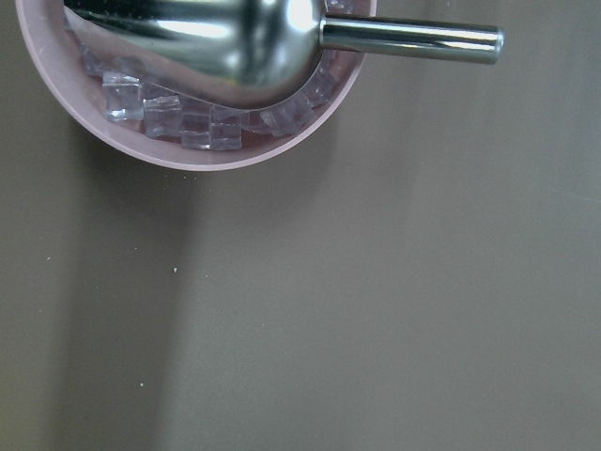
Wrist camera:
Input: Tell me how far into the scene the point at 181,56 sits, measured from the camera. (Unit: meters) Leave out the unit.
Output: 0.248
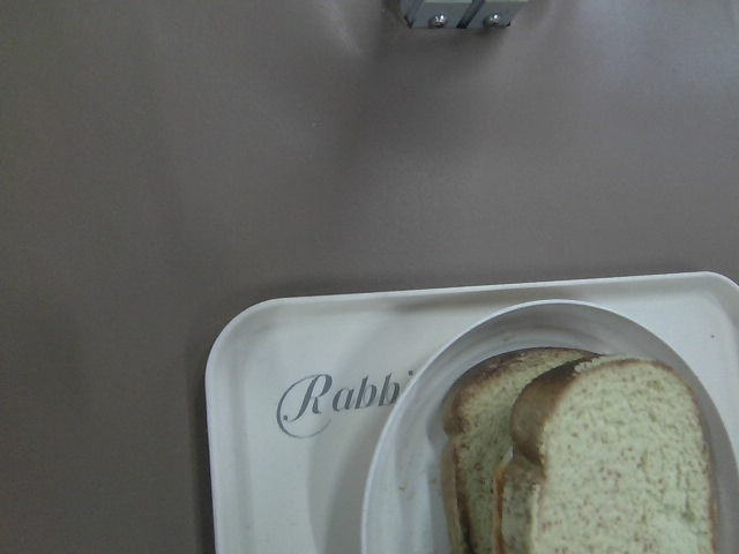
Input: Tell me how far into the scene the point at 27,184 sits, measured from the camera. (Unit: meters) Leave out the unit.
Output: 0.267
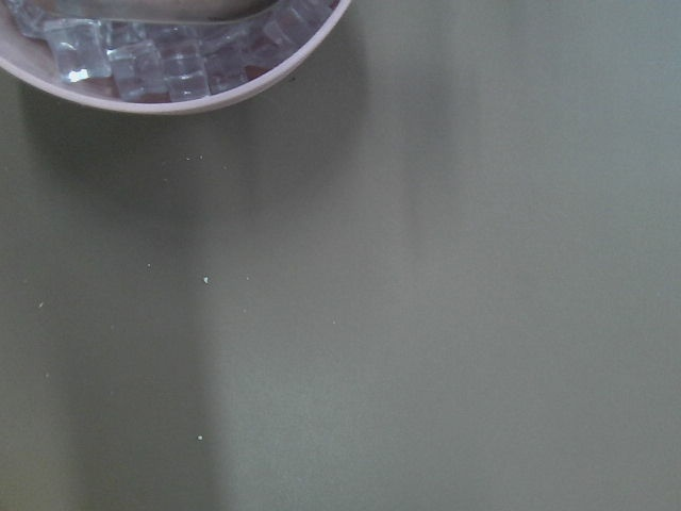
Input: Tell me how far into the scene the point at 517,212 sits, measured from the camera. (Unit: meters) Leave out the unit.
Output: 0.319
